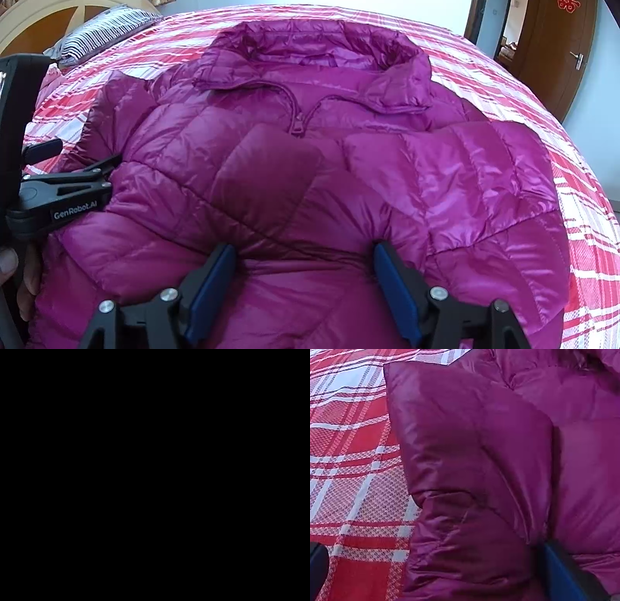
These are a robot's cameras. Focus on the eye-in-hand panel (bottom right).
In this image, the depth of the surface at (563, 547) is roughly ten centimetres.
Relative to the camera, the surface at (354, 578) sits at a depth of twelve centimetres.
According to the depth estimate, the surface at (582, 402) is thirteen centimetres from the camera.
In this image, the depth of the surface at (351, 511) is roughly fifteen centimetres.
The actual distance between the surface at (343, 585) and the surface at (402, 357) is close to twenty-five centimetres.
